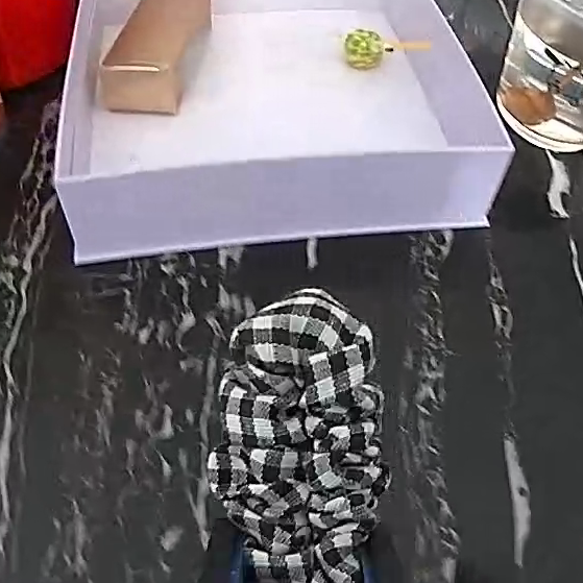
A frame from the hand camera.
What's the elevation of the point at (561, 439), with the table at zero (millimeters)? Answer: about 0 millimetres
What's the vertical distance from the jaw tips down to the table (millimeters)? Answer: about 128 millimetres
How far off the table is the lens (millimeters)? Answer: about 260 millimetres
